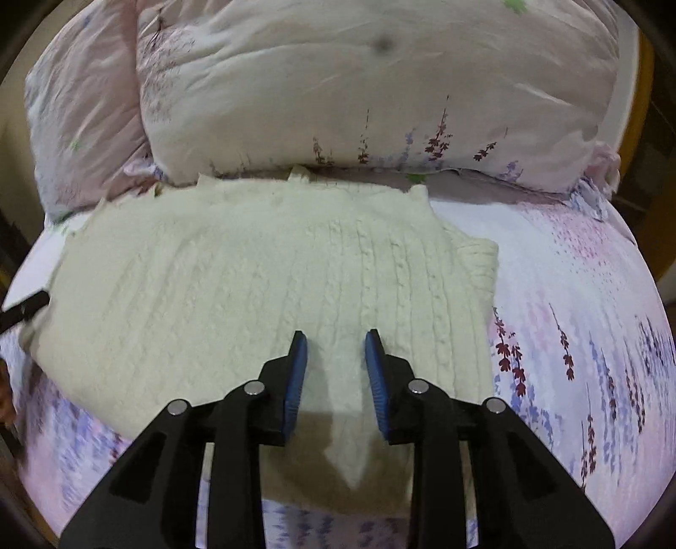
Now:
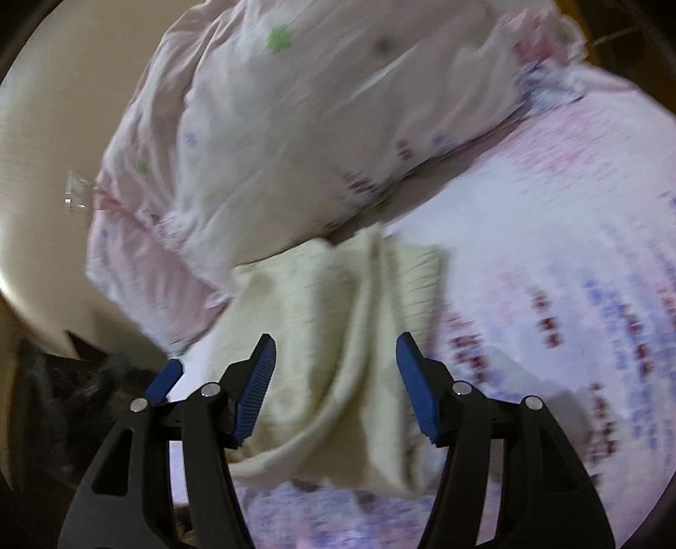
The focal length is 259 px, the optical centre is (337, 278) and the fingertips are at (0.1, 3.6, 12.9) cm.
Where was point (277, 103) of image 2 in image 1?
[470, 26]
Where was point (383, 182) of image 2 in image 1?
[444, 160]
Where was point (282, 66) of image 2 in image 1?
[500, 16]
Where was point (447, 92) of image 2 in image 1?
[552, 145]
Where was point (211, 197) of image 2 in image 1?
[278, 30]
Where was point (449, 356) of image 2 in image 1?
[493, 360]
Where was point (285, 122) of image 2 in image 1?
[459, 43]
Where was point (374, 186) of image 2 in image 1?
[438, 156]
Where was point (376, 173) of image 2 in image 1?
[454, 148]
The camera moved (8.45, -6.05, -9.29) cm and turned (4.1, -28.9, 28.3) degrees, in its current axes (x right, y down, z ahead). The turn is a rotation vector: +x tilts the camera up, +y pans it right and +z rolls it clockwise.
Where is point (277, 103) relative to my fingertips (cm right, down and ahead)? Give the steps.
Match in image 1: (470, 26)
Lens distortion: noticeable, but triangulation still works here
Without the rotation = (470, 26) rotated by (-4.1, 28.9, -28.3) degrees = (477, -83)
Shift in x = 477 − 277 = 200 px
Pixels from centre = 477 − 337 = 140 px
Depth = (focal length × move right − pixels from centre × move ahead) / shift = (259 × 8.45 − 140 × (-9.29)) / 200 = (2188.55 − (-1300.6)) / 200 = 3489.15 / 200 = 17.4 cm
Right of the camera ≈ -4.9 cm
Down from the camera ≈ -14.4 cm
From the fingertips = (right, down, depth) − fingertips = (-4.9, -14.4, 17.4) − (0.1, 3.6, 12.9) = (-5.0, -18.0, 4.5) cm
Would the fingertips close on that exact spot? no
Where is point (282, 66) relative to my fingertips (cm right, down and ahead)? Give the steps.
Match in image 1: (500, 16)
Lens distortion: too large to triangulate
Estimated depth ≈ 14.2 cm
Right of the camera ≈ -4.1 cm
Down from the camera ≈ -15.8 cm
From the fingertips = (right, down, depth) − fingertips = (-4.1, -15.8, 14.2) − (0.1, 3.6, 12.9) = (-4.2, -19.4, 1.3) cm
Would the fingertips close on that exact spot? no
